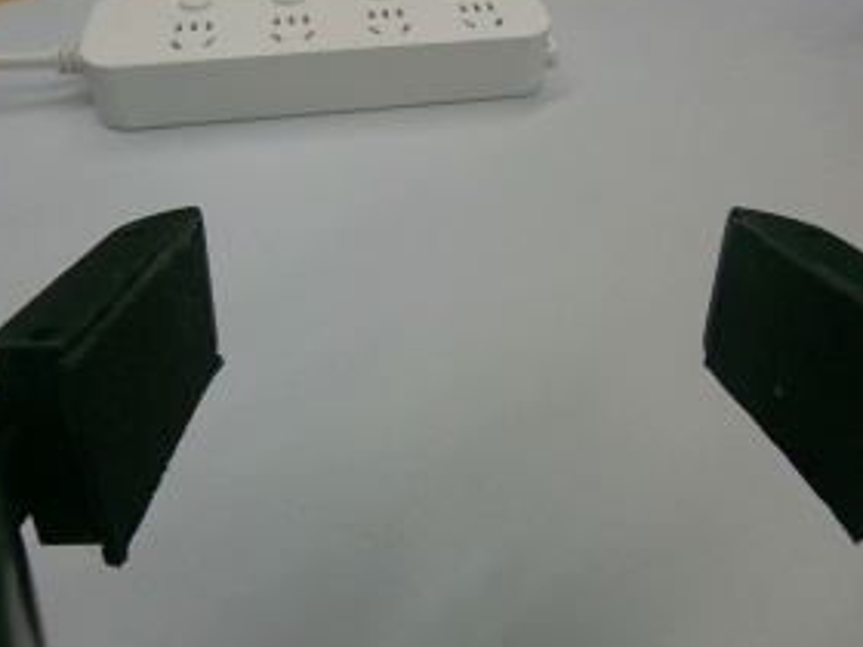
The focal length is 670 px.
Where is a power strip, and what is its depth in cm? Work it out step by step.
Location: (226, 53)
Edge pixels: (81, 64), (548, 25)
Apparent size = sqrt((548 - 81)**2 + (64 - 25)**2) = 469 px
Actual size ~ 20.0 cm
Distance from the camera = focal length * actual size / apparent size = 670 * 20.0 / 469 = 28.6 cm
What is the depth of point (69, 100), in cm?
31.0
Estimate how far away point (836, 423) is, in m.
0.08
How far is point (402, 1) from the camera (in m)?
0.31
